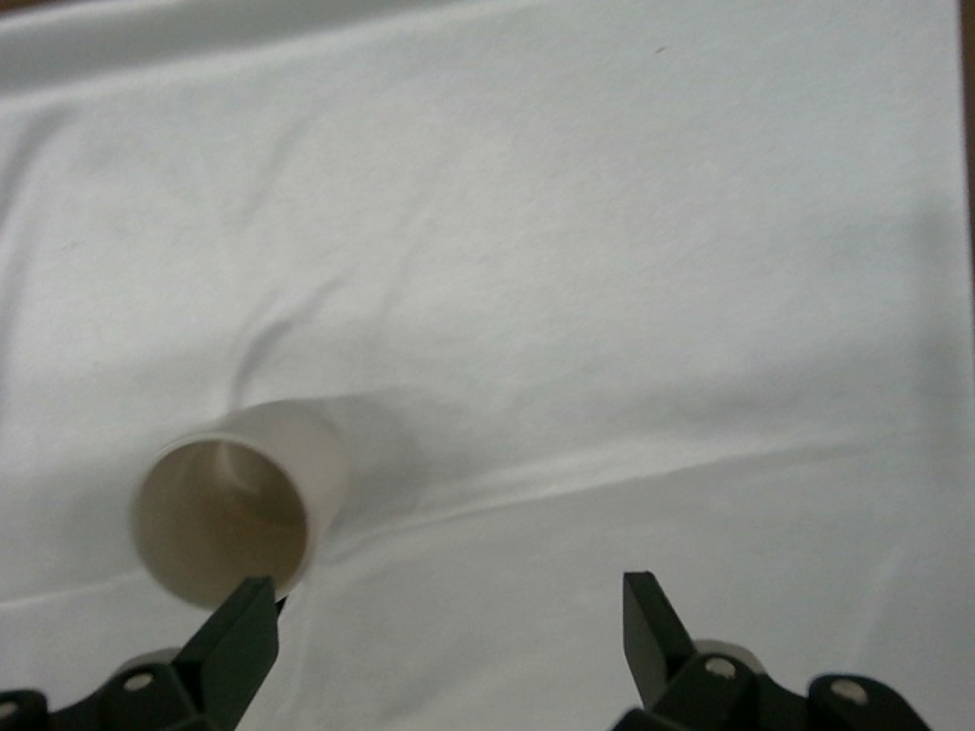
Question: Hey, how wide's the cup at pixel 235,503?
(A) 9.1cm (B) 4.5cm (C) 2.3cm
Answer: A

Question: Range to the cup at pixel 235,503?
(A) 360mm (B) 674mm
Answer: A

